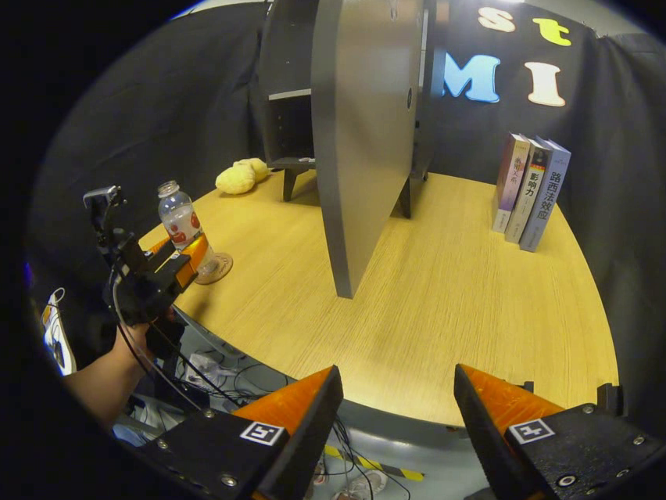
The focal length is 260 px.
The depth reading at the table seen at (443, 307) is 32.3 centimeters.
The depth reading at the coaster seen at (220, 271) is 44.0 centimeters.
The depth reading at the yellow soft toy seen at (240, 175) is 65.2 centimeters.
